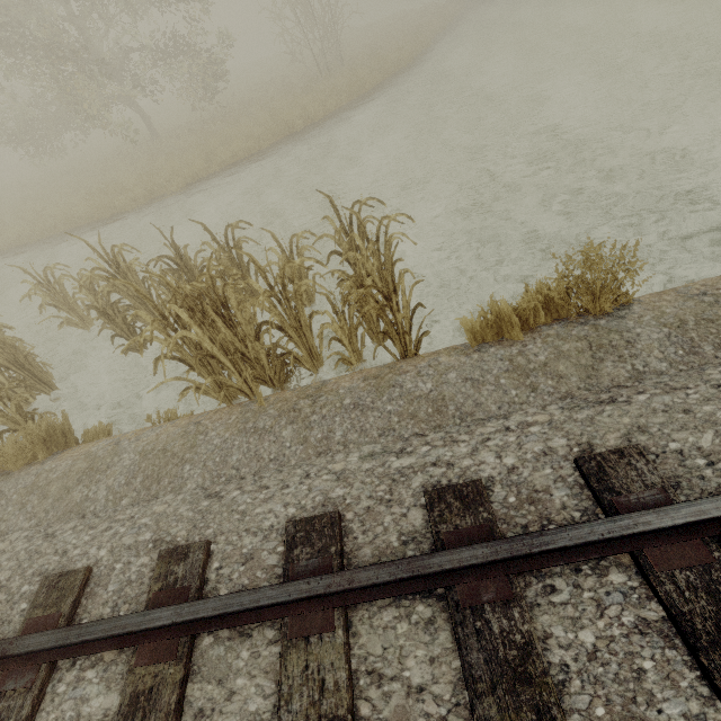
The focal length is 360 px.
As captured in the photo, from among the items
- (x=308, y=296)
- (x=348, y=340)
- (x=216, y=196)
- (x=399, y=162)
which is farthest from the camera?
(x=216, y=196)

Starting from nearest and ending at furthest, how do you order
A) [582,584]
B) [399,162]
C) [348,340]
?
1. [582,584]
2. [348,340]
3. [399,162]

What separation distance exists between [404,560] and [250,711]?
1128mm

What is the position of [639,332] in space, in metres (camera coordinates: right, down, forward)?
(2.36, -0.23, 3.05)

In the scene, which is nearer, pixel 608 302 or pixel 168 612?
pixel 168 612

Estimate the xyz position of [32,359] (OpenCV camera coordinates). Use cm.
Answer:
(-552, -1, 606)

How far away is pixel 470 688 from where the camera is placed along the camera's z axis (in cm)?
172

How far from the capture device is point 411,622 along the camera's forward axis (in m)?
2.00

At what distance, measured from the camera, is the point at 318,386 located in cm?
381

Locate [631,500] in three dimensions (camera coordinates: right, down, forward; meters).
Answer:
(1.54, 0.80, 2.05)

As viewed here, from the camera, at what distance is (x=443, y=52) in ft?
58.9

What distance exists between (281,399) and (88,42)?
1824 cm

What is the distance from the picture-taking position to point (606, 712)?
5.23 ft

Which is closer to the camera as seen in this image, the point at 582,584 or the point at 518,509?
the point at 582,584

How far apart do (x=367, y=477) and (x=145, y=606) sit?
5.55 feet

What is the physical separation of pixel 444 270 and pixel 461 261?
32 centimetres

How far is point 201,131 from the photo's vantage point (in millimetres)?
16859

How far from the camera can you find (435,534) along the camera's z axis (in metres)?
2.22

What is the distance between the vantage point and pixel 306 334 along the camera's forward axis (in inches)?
171

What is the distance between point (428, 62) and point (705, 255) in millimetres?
18009

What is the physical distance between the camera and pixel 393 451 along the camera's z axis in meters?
2.84

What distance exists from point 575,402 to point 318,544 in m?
2.14
